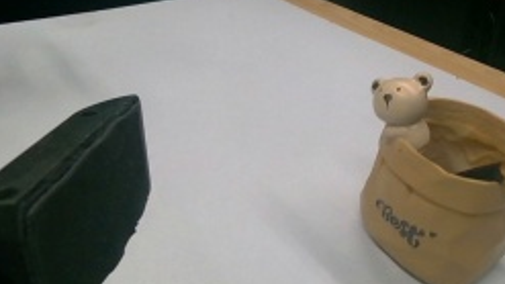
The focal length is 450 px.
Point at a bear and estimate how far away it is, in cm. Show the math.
Location: (399, 92)
Edges: (375, 110), (426, 110)
Apparent size = 426 − 375 = 51 px
Real size ≈ 2.5 cm
Distance from the camera = focal length × real size / apparent size = 450 × 2.5 / 51 = 22.1 cm
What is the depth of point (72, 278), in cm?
6.4
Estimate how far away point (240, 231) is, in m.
0.263
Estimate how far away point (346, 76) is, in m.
0.454
